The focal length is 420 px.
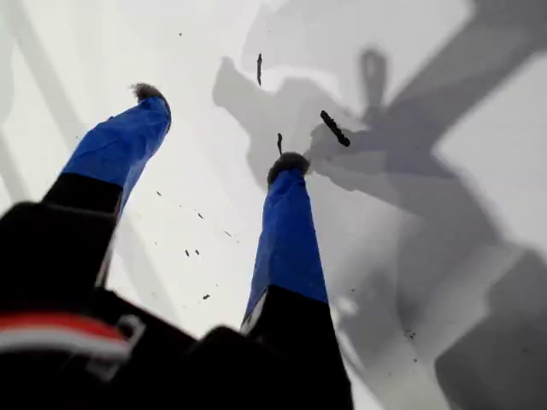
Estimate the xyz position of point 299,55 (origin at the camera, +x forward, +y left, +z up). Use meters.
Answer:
(0.145, -0.010, 0.052)

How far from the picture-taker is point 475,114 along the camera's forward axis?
4.66 inches

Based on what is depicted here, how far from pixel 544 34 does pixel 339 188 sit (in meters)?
0.078

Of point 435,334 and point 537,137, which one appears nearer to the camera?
point 537,137

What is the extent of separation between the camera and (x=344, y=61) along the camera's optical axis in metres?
0.136

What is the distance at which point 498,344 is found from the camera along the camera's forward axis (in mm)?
144

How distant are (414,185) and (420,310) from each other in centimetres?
5.1

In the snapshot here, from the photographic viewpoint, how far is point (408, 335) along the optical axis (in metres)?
0.167

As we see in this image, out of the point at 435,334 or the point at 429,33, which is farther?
the point at 435,334

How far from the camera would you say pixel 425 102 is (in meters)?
0.125

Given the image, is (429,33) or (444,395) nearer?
(429,33)

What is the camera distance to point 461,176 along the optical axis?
5.06 inches

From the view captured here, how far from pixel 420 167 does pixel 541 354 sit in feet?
0.232

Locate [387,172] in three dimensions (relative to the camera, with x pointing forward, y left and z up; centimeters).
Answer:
(14.3, -4.0, 1.1)

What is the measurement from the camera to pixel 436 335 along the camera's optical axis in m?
0.159

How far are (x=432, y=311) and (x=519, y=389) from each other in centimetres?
3.7

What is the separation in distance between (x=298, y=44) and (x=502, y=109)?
0.221ft

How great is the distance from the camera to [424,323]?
160mm

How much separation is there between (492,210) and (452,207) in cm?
1.1

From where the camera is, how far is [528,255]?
126mm

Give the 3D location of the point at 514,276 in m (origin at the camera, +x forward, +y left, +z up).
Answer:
(0.131, -0.076, -0.022)
